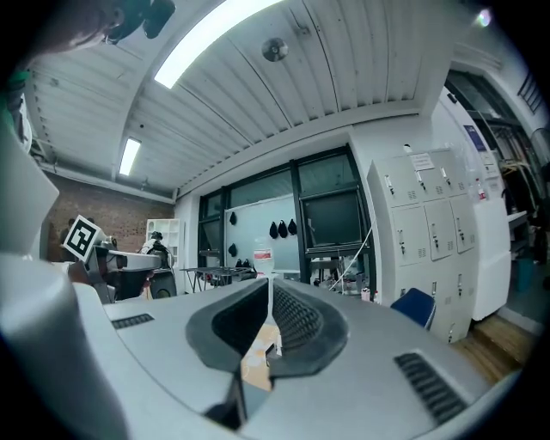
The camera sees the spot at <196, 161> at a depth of 2367 mm.
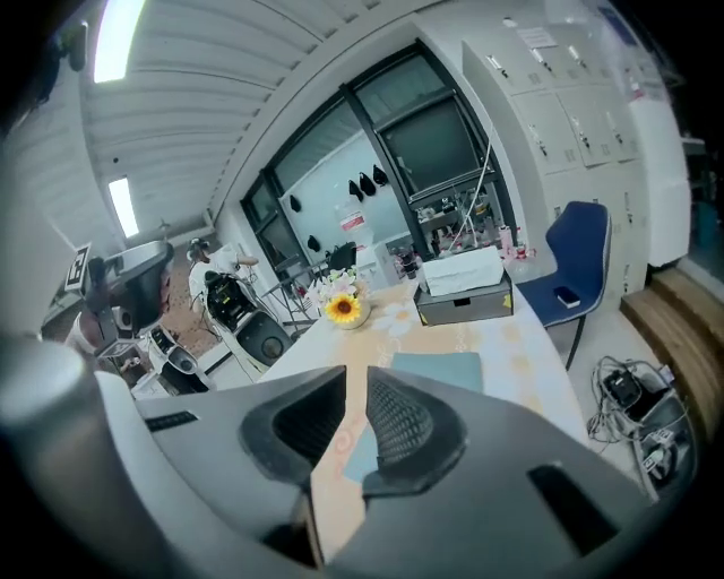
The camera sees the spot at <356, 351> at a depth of 432 mm.
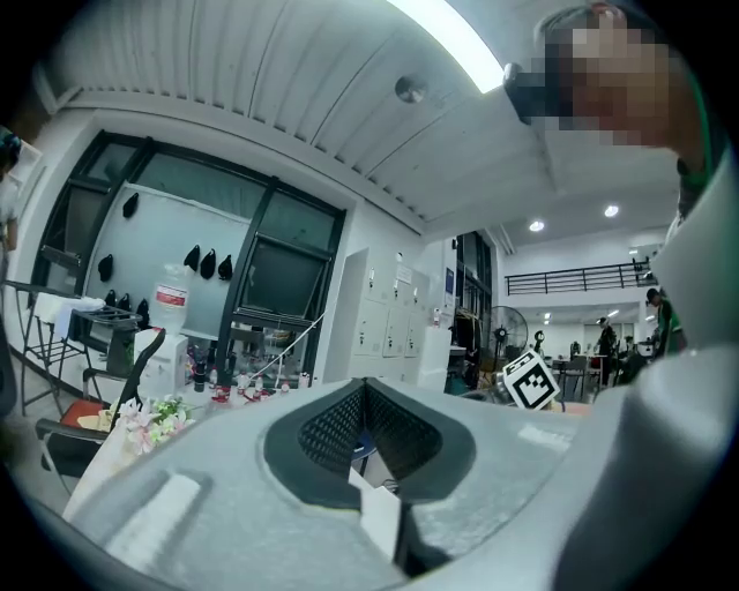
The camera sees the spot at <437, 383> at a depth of 1870 mm.
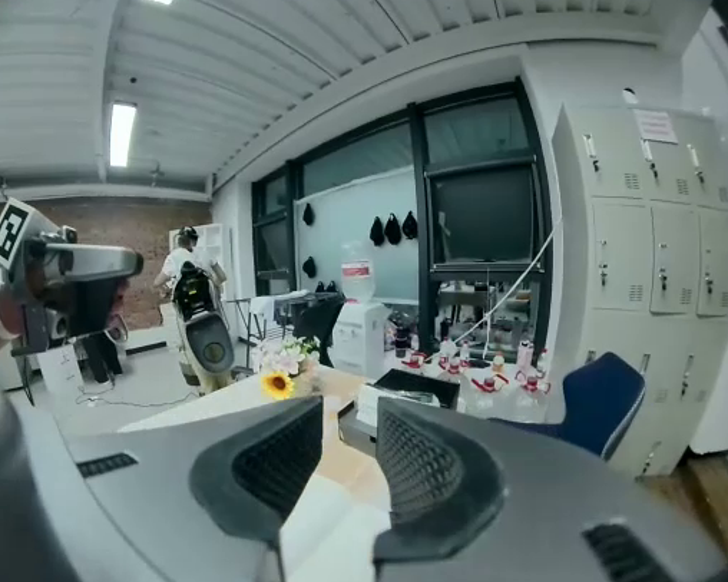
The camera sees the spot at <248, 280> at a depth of 3199 mm.
